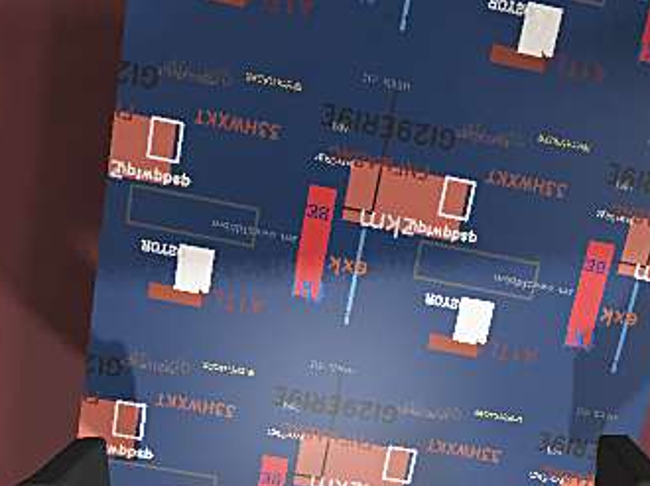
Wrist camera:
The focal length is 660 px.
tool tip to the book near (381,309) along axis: 2.6cm
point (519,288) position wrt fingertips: right by 4.1cm, up by 4.0cm and forward by 2.8cm
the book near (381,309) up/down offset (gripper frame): up by 3.4cm
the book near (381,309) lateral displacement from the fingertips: right by 0.6cm
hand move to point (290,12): left by 1.4cm, up by 10.4cm and forward by 2.6cm
